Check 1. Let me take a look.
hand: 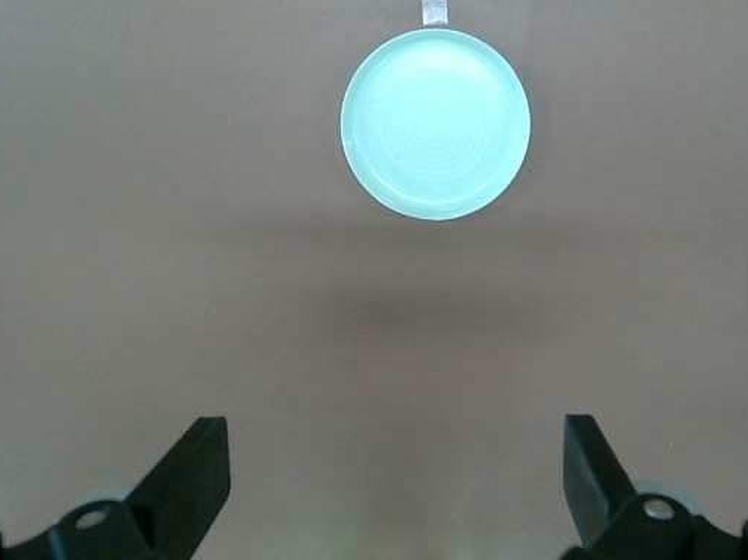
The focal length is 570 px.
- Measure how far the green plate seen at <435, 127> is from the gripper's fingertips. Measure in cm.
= 43.4
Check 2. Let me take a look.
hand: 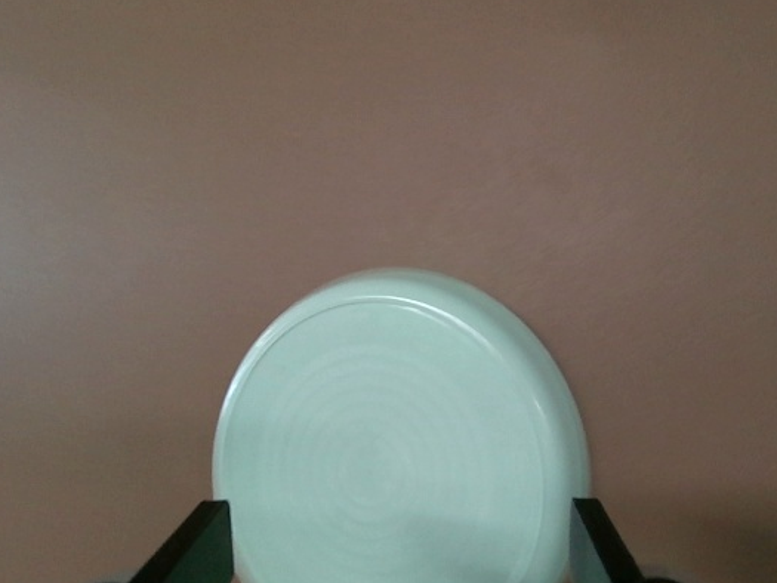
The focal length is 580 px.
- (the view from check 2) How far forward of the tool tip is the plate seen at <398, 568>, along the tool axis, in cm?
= 8.8
